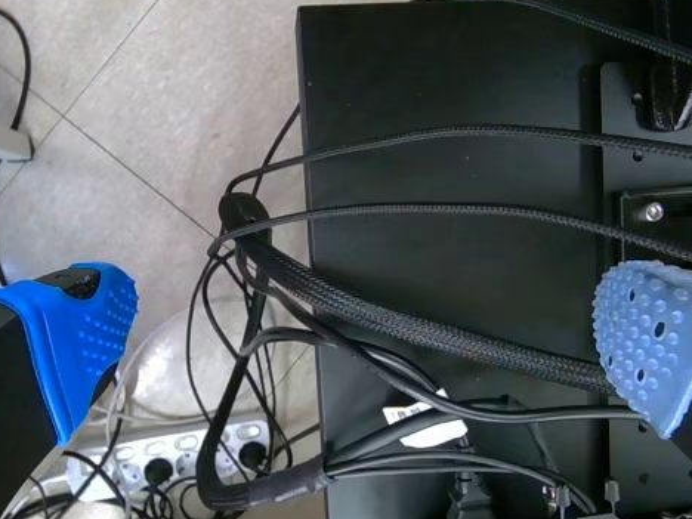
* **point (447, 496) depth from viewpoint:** 33 centimeters.
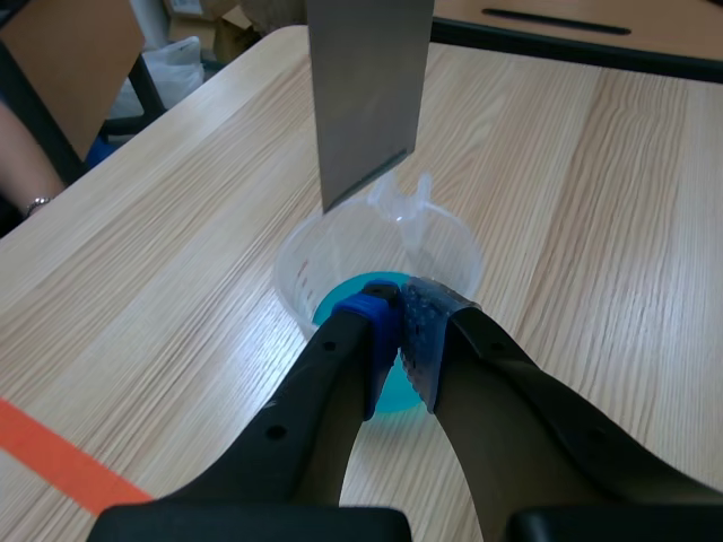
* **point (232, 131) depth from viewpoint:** 43 centimeters.
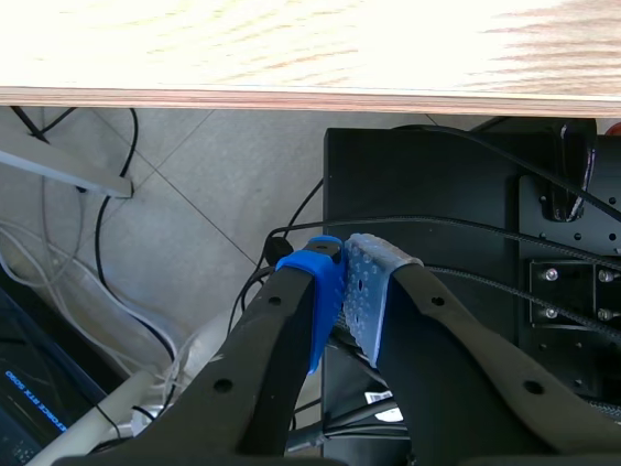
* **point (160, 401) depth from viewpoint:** 80 centimeters.
